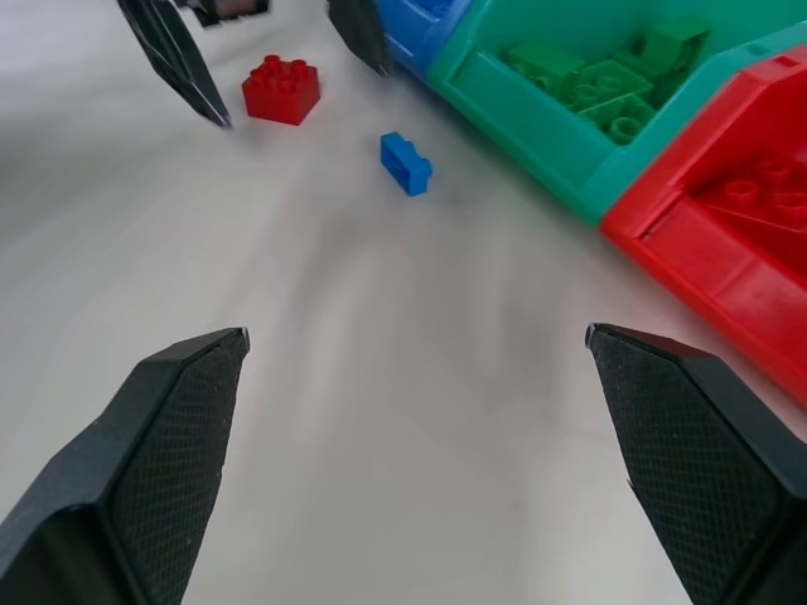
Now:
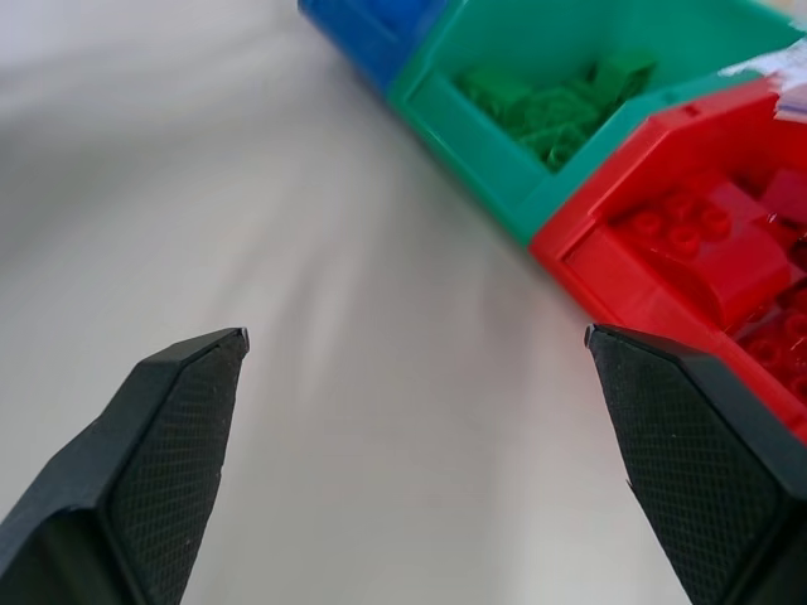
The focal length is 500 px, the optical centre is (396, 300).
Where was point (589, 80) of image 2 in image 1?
[636, 52]
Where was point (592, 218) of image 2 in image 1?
[675, 189]
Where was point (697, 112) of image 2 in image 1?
[794, 63]
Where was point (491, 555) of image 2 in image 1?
[596, 571]
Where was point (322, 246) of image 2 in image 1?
[369, 238]
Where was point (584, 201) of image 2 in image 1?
[665, 170]
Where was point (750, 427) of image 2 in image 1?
on the gripper
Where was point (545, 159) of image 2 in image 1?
[607, 132]
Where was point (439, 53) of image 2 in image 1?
[483, 28]
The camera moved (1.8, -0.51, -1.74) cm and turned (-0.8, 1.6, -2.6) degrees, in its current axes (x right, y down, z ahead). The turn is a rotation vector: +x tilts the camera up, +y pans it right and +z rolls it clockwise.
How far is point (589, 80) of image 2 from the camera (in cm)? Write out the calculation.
In image 1: (636, 52)
Lens distortion: small
Without the rotation = (636, 52) rotated by (0.8, -1.6, 2.6) degrees = (632, 57)
Shift in x = 632 - 589 = 43 px
Pixels from centre = 632 - 396 = 236 px
Depth = (focal length × move right - pixels from centre × move ahead) / shift = (500 × 1.8 - 236 × (-1.74)) / 43 = (900 - (-410.64)) / 43 = 1310.64 / 43 = 30.5 cm
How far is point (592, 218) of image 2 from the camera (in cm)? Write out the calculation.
In image 1: (675, 189)
Lens distortion: small
Without the rotation = (675, 189) rotated by (0.8, -1.6, 2.6) degrees = (663, 196)
Shift in x = 663 - 592 = 71 px
Pixels from centre = 663 - 396 = 267 px
Depth = (focal length × move right - pixels from centre × move ahead) / shift = (500 × 1.8 - 267 × (-1.74)) / 71 = (900 - (-464.58)) / 71 = 1364.58 / 71 = 19.2 cm
